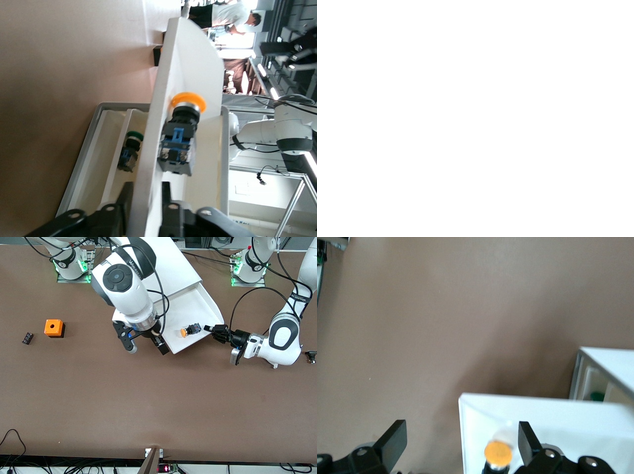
1. For the button at <179, 138>, give the up-or-down offset from the gripper's boresight in the wrist image.
Offset is 4.6 centimetres up.
2. how far forward along the gripper's pointing direction is the button at <179, 138> relative to the finger tips
The button at <179, 138>: 1.2 centimetres.
3. Sideways move to line up with the button at <179, 138>, please.
Maybe 2.8 centimetres right.
